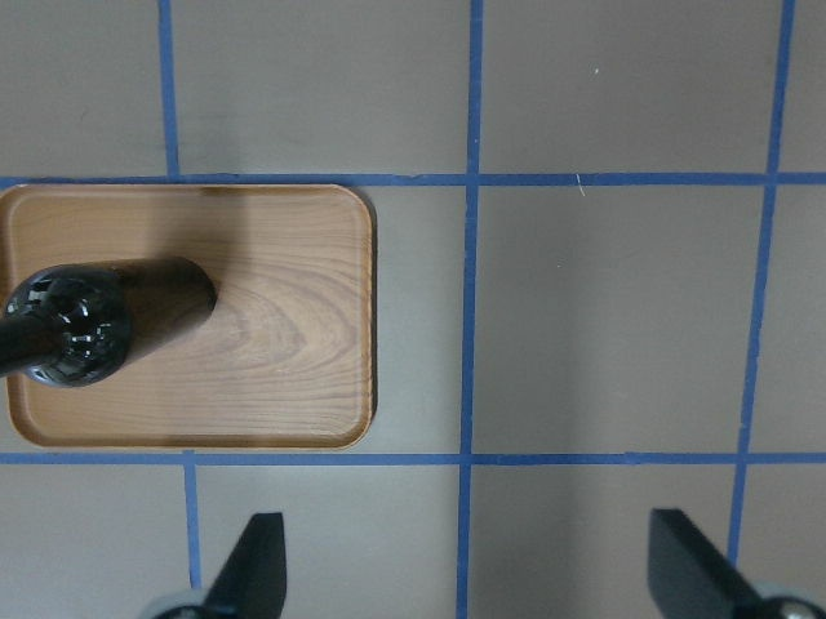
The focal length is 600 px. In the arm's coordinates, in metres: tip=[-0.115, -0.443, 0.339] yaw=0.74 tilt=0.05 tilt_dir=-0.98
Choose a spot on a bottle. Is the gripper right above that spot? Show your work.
Bottle: at (79, 321)
Spot straight below the gripper: (434, 316)
Error right in the image ~ -0.200 m
Error up in the image ~ 0.027 m
Image right, in the arm's axes = (cos(yaw), sin(yaw)) = (cos(0.74), sin(0.74)) = (0.738, 0.674)
Image up, in the arm's axes = (-sin(yaw), cos(yaw)) = (-0.674, 0.738)
Move = error right * image right + error up * image up = -0.200 * (0.738, 0.674) + 0.027 * (-0.674, 0.738) = (-0.166, -0.115) m
Target = tip + move = (-0.115, -0.443) + (-0.166, -0.115) = (-0.281, -0.558) m
Length of the move = sqrt((-0.166)**2 + (-0.115)**2) = 0.202 m
Lined up (within 0.02 m)? 0.202 >= 0.02, so no
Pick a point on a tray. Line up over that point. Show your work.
Tray: at (276, 373)
Spot straight below the gripper: (434, 316)
Error right in the image ~ -0.136 m
Error up in the image ~ -0.048 m
Image right, in the arm's axes = (cos(yaw), sin(yaw)) = (cos(0.74), sin(0.74)) = (0.738, 0.674)
Image up, in the arm's axes = (-sin(yaw), cos(yaw)) = (-0.674, 0.738)
Move = error right * image right + error up * image up = -0.136 * (0.738, 0.674) + (-0.048) * (-0.674, 0.738) = (-0.068, -0.127) m
Target = tip + move = (-0.115, -0.443) + (-0.068, -0.127) = (-0.183, -0.570) m
Length of the move = sqrt((-0.068)**2 + (-0.127)**2) = 0.144 m
Lined up to begin with (within 0.02 m)? 0.144 >= 0.02, so no
